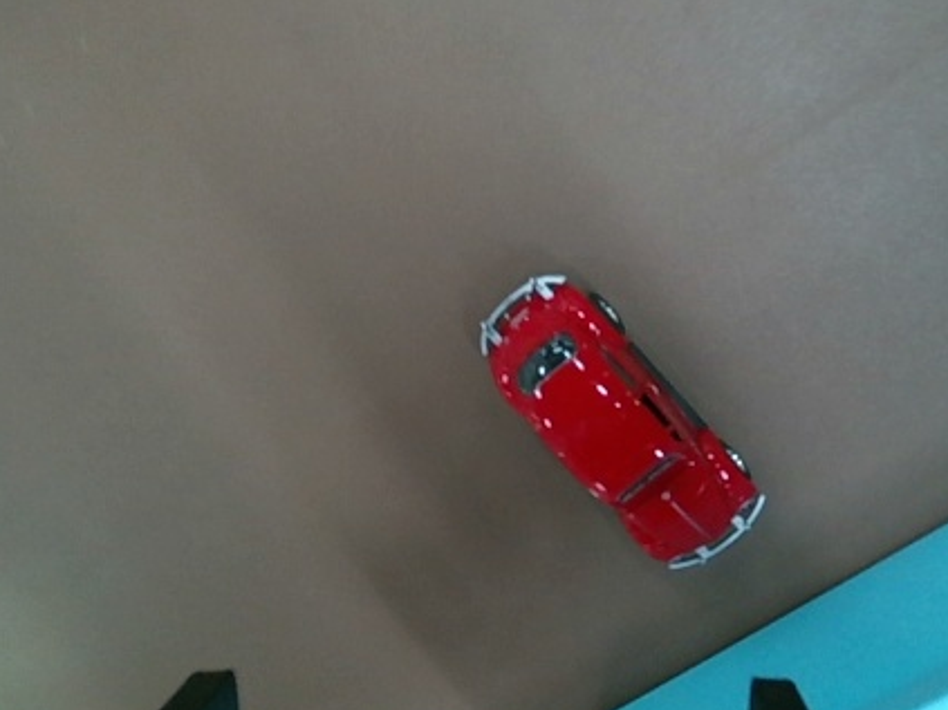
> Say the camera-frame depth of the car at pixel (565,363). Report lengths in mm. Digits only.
287
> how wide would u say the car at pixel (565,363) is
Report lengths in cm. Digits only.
4.5
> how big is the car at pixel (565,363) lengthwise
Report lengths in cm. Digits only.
11.9
